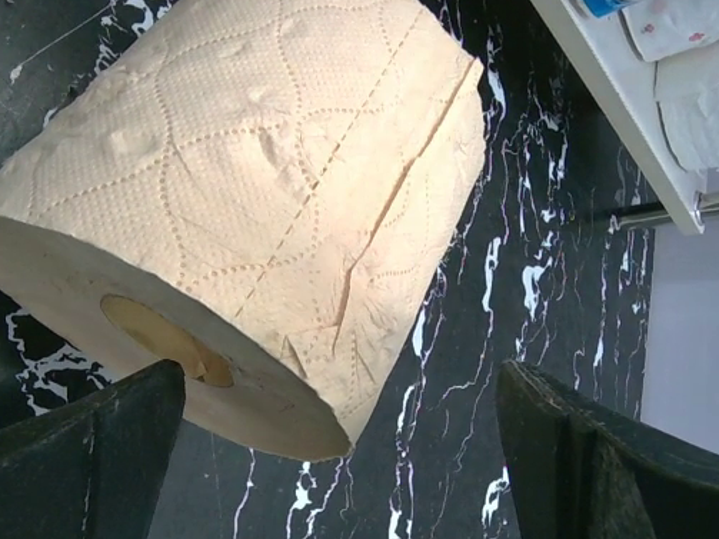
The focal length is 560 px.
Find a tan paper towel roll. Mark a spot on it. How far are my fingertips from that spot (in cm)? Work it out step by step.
Where the fingertips would meet: at (339, 370), depth ≈ 14.9 cm
Tan paper towel roll: at (236, 212), depth ≈ 10.8 cm
Ahead = object depth - fingertip depth = 10.8 - 14.9 = -4.1 cm
Right of the fingertips ≈ -1.8 cm
Down from the fingertips ≈ -3.5 cm
Total distance = √(ahead² + right² + down²) = √((-4.1)² + (-1.8)² + (-3.5)²) = 5.7 cm
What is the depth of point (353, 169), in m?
0.12
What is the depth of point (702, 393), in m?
0.56
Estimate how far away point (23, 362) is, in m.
0.17
